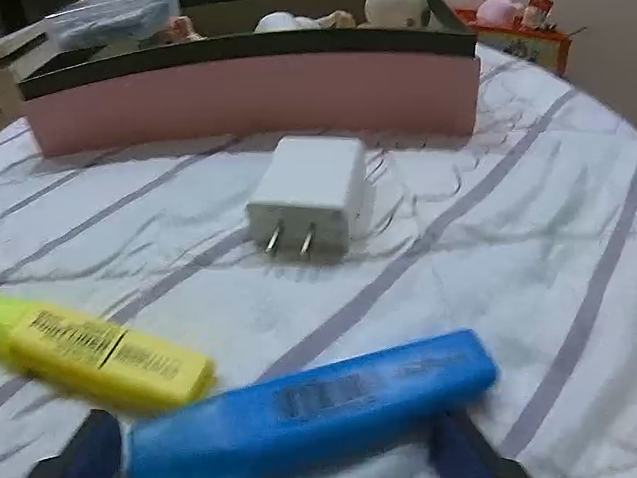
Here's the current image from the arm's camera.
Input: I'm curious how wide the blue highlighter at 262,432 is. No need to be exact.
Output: roughly 24mm
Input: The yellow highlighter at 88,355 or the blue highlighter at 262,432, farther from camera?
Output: the yellow highlighter
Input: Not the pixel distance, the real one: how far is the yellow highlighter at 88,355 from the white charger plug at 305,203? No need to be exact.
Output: roughly 91mm
